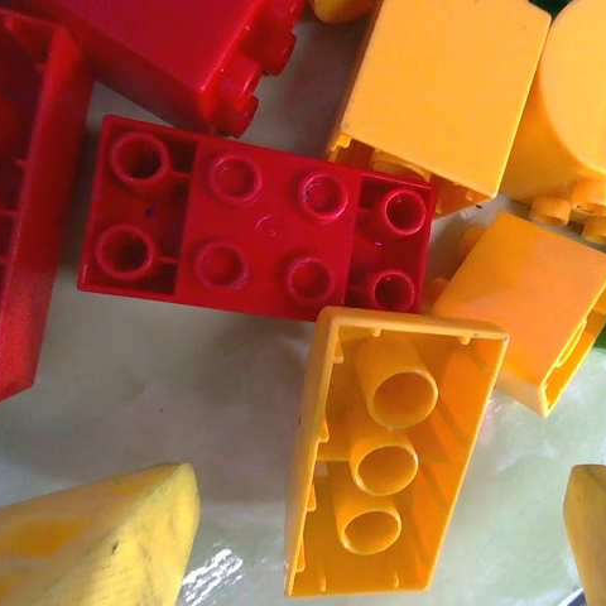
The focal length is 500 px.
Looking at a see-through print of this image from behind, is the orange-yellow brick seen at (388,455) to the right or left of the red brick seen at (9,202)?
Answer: left
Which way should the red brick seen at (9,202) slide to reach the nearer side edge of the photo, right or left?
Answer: left
